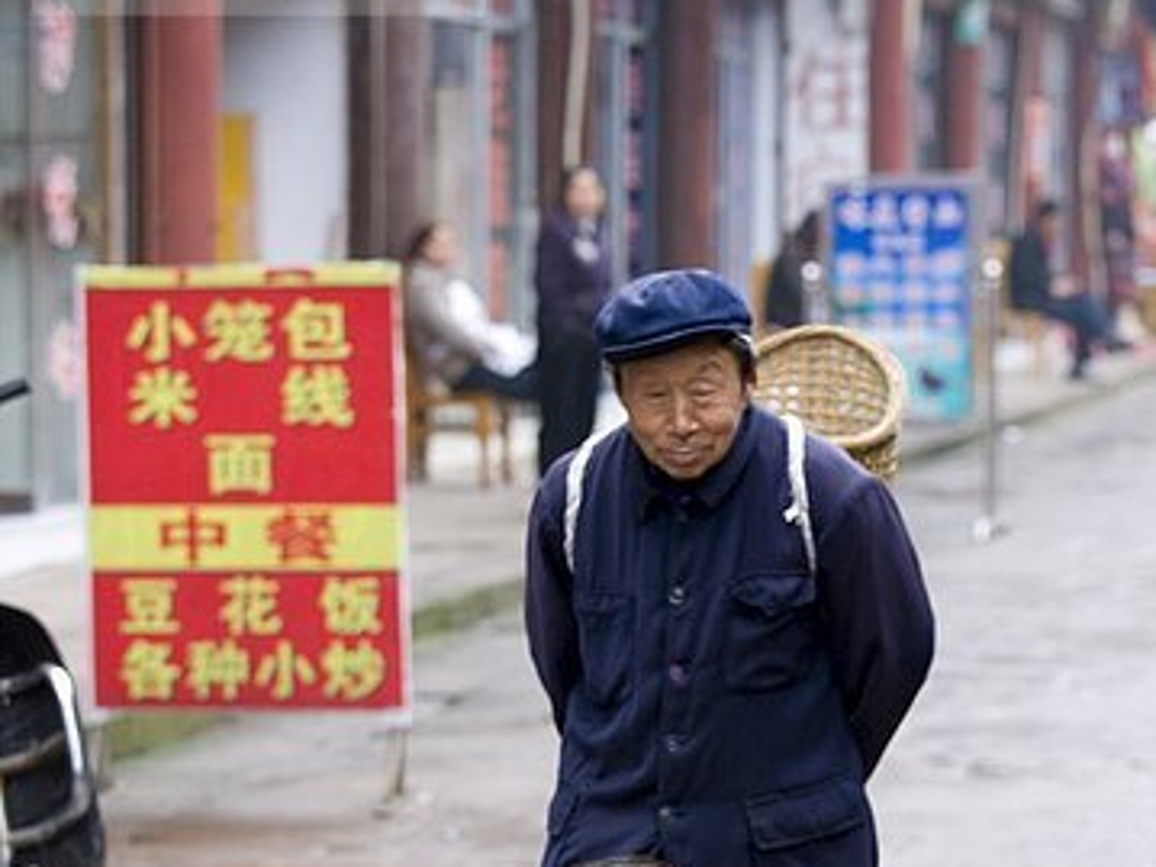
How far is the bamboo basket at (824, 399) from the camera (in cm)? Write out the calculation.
Edge pixels: (759, 340), (902, 427)
True span ≈ 28.0 cm
Span in the image = √((902 − 759)² + (427 − 340)²) = 167 px
Focal length ≈ 4210 px
Depth = focal length × true span ÷ span in the image = 4210 × 28.0 ÷ 167 = 705.9 cm
